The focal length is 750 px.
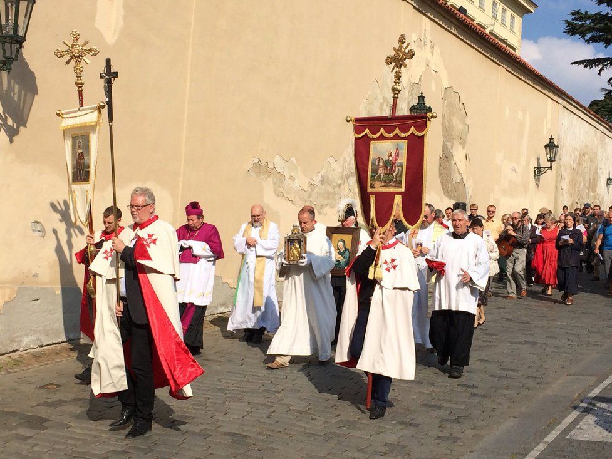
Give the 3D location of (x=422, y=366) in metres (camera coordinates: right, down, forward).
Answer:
(1.36, 1.59, 8.77)

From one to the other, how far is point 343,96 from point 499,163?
987 centimetres

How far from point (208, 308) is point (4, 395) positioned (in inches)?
192

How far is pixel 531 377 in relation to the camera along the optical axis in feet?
26.9

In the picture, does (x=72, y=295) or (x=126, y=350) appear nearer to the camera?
(x=126, y=350)

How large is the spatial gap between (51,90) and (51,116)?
0.30 m

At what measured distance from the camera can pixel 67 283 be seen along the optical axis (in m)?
9.02

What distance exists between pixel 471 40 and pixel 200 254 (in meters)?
14.4

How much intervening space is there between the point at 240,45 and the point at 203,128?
5.24 feet

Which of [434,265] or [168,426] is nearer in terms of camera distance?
[168,426]

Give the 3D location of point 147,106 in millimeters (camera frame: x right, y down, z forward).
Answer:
(-2164, -1676, 10265)

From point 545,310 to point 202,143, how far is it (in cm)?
696

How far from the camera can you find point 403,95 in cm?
1745

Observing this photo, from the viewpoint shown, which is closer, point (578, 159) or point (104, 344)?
point (104, 344)

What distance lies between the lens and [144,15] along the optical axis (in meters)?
10.1

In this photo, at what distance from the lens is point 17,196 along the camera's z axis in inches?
333

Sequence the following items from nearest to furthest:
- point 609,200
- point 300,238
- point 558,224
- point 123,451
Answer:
point 123,451
point 300,238
point 558,224
point 609,200

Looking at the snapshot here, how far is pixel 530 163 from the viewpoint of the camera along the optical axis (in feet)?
85.5

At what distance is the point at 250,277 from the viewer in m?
10.1

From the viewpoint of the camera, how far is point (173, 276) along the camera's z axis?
601 centimetres

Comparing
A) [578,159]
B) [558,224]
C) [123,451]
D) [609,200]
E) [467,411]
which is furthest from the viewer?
[609,200]

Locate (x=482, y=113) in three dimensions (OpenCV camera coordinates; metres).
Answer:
(5.16, -3.38, 21.96)

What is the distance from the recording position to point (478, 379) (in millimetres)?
8110
